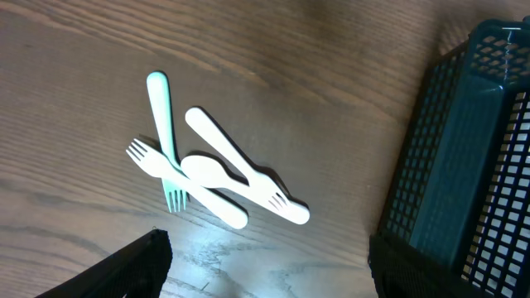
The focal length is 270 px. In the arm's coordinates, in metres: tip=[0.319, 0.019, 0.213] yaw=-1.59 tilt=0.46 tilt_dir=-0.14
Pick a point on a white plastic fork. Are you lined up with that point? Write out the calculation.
White plastic fork: pixel (262, 185)
Going straight down, the gripper lands at: (255, 179)
Gap right in the picture: about 0.008 m
Gap up in the picture: about -0.007 m
Picture right, in the arm's axes = (cos(yaw), sin(yaw)) = (cos(-1.59), sin(-1.59)) = (-0.019, -1.000)
Picture up, in the arm's axes = (-sin(yaw), cos(yaw)) = (1.000, -0.019)
Move = gap right * picture right + gap up * picture up = 0.008 * (-0.019, -1.000) + (-0.007) * (1.000, -0.019) = (-0.007, -0.008) m
New position = tip + move = (0.319, 0.019) + (-0.007, -0.008) = (0.312, 0.011) m
Length of the move = sqrt((-0.007)^2 + (-0.008)^2) = 0.011 m
Lined up (within 0.02 m)? 0.011 < 0.02, so yes
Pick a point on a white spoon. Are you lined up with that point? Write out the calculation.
White spoon: pixel (203, 170)
Going straight down, the gripper lands at: (255, 179)
Gap right in the picture: about -0.059 m
Gap up in the picture: about 0.010 m
Picture right, in the arm's axes = (cos(yaw), sin(yaw)) = (cos(-1.59), sin(-1.59)) = (-0.019, -1.000)
Picture up, in the arm's axes = (-sin(yaw), cos(yaw)) = (1.000, -0.019)
Move = gap right * picture right + gap up * picture up = -0.059 * (-0.019, -1.000) + 0.010 * (1.000, -0.019) = (0.011, 0.059) m
New position = tip + move = (0.319, 0.019) + (0.011, 0.059) = (0.330, 0.078) m
Length of the move = sqrt(0.011^2 + 0.059^2) = 0.060 m
Lined up (within 0.02 m)? 0.060 >= 0.02, so no
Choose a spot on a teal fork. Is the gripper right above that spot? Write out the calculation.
Teal fork: pixel (157, 79)
Going straight down, the gripper lands at: (255, 179)
Gap right in the picture: about -0.111 m
Gap up in the picture: about 0.113 m
Picture right, in the arm's axes = (cos(yaw), sin(yaw)) = (cos(-1.59), sin(-1.59)) = (-0.019, -1.000)
Picture up, in the arm's axes = (-sin(yaw), cos(yaw)) = (1.000, -0.019)
Move = gap right * picture right + gap up * picture up = -0.111 * (-0.019, -1.000) + 0.113 * (1.000, -0.019) = (0.115, 0.109) m
New position = tip + move = (0.319, 0.019) + (0.115, 0.109) = (0.434, 0.128) m
Length of the move = sqrt(0.115^2 + 0.109^2) = 0.158 m
Lined up (within 0.02 m)? 0.158 >= 0.02, so no
